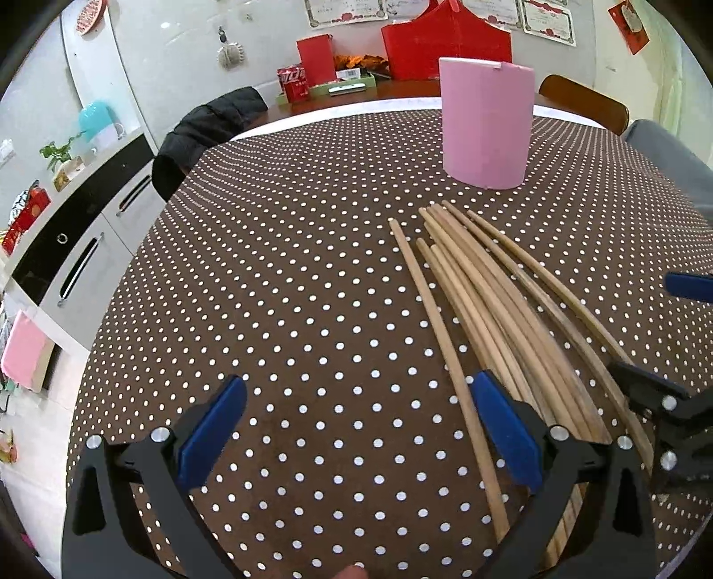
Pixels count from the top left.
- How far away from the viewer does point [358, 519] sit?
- About 3.3 inches
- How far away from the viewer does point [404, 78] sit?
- About 25.4 inches
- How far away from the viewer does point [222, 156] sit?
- About 14.1 inches
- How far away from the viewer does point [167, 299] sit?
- About 7.1 inches
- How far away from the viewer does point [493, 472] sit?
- About 3.4 inches
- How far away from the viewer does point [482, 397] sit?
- About 3.8 inches
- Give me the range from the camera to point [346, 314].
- About 5.8 inches
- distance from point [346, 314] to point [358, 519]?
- About 4.1 inches
